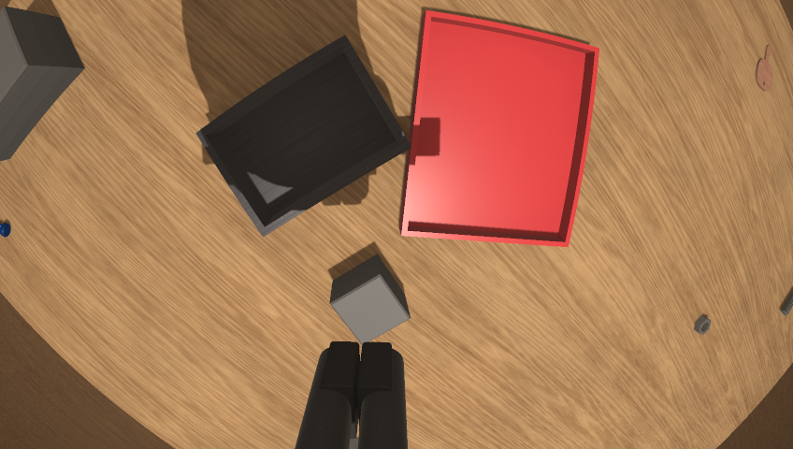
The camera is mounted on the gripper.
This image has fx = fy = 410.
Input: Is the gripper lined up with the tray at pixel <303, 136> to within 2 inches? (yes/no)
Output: no
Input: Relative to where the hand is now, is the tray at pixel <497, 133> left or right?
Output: right
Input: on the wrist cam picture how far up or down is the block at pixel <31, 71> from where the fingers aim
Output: 5.0 inches up
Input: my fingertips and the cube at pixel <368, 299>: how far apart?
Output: 4.0 inches
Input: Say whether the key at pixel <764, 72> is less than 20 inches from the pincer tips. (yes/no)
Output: yes
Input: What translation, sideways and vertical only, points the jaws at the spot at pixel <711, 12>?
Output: 10.7 inches right, 7.4 inches up
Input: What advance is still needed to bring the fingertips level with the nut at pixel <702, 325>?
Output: 5.9 inches
